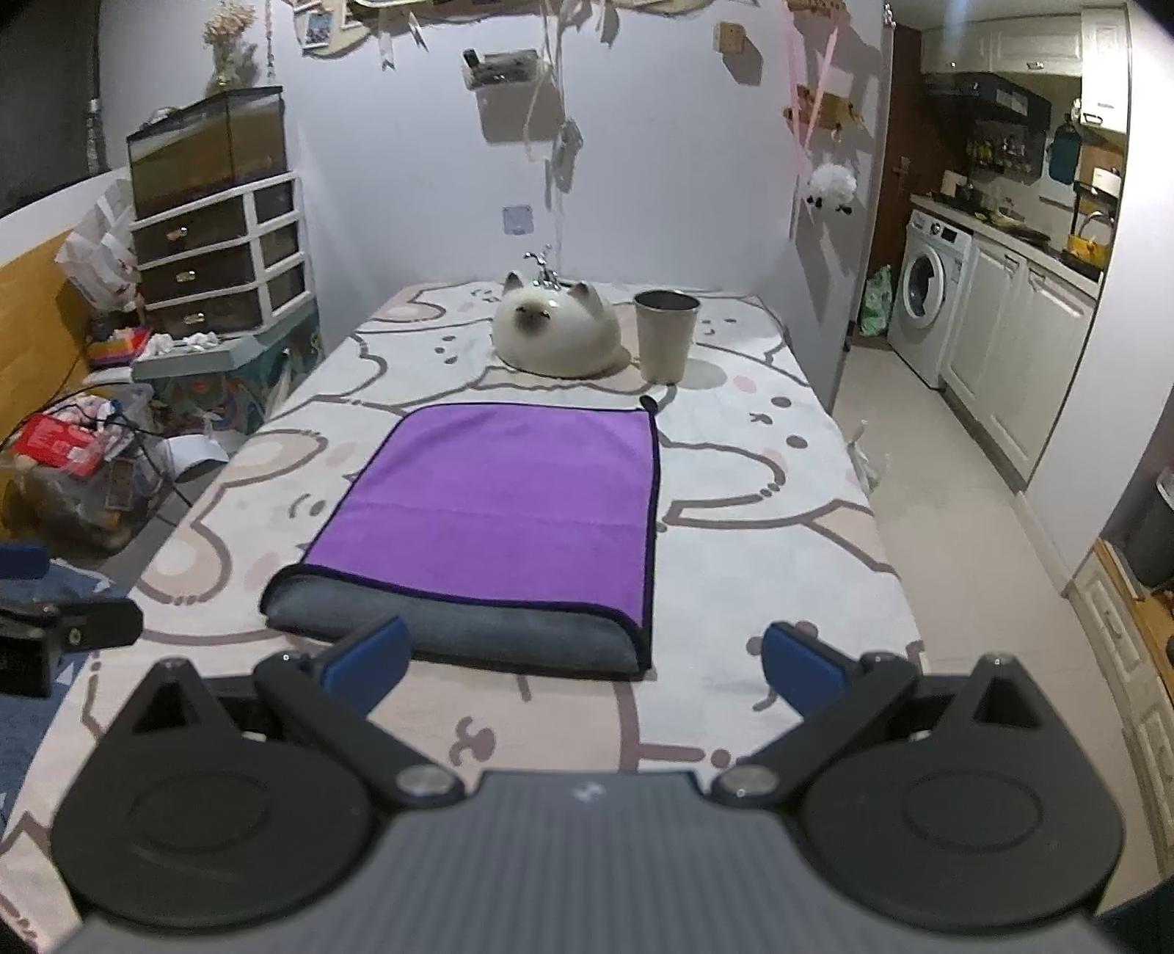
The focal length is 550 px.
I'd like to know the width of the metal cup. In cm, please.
The estimated width of the metal cup is 6.7 centimeters.
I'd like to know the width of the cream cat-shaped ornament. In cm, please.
The estimated width of the cream cat-shaped ornament is 17.6 centimeters.
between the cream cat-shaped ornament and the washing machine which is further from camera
Between the washing machine and the cream cat-shaped ornament, the one that lies farther from the camera is the washing machine.
